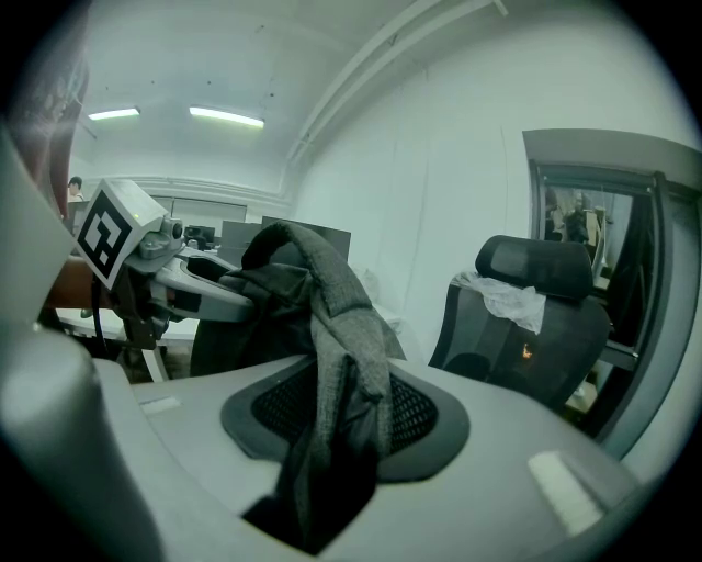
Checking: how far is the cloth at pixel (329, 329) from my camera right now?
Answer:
Close to 10.1 cm.
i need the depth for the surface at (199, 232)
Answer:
Its depth is about 220.0 cm.
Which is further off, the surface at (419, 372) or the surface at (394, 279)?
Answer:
The surface at (394, 279).
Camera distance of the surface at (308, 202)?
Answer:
Its depth is about 285.0 cm.
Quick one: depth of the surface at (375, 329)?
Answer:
The surface at (375, 329) sits about 10.0 cm away.
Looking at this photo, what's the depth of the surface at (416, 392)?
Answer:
6.9 cm or so.
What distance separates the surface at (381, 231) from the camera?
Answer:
The camera is 121.8 cm from the surface at (381, 231).
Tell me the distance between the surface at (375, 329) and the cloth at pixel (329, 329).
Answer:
~2.9 cm
